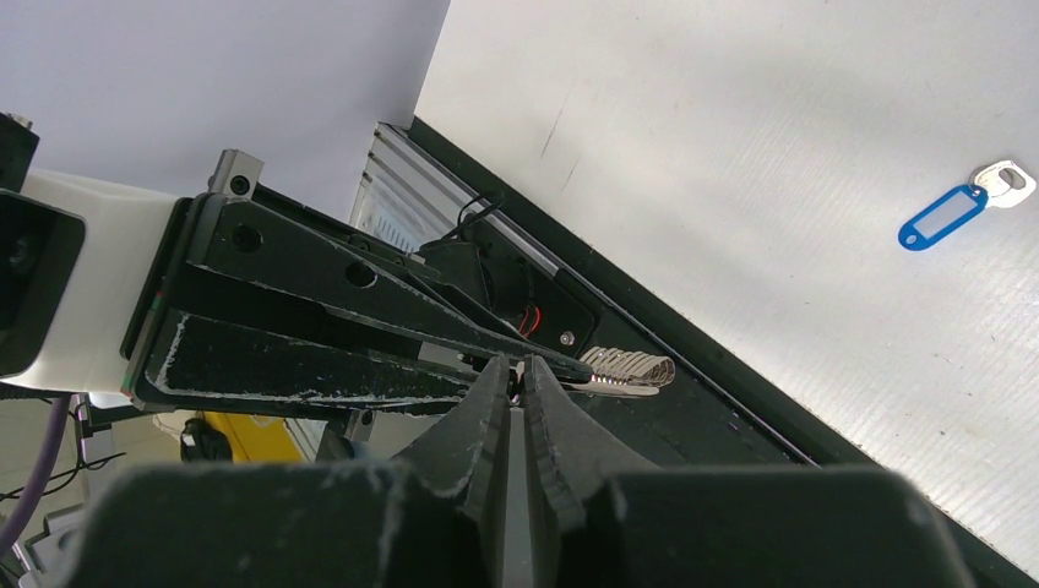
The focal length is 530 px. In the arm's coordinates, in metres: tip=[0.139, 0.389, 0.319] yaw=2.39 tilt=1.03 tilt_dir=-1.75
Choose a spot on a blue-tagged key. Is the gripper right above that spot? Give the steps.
Blue-tagged key: pixel (957, 207)
Spot straight below the gripper: (803, 299)
Error right in the image ≈ 0.082 m
Error up in the image ≈ 0.059 m
Image right, in the arm's axes = (cos(yaw), sin(yaw)) = (cos(2.39), sin(2.39)) = (-0.731, 0.683)
Image up, in the arm's axes = (-sin(yaw), cos(yaw)) = (-0.683, -0.731)
Move = error right × image right + error up × image up = 0.082 × (-0.731, 0.683) + 0.059 × (-0.683, -0.731) = (-0.100, 0.013) m
Target = tip + move = (0.139, 0.389) + (-0.100, 0.013) = (0.039, 0.402) m
Length of the move = √((-0.100)² + 0.013²) = 0.101 m
Lined up (within 0.02 m)? 0.101 ≥ 0.02, so no
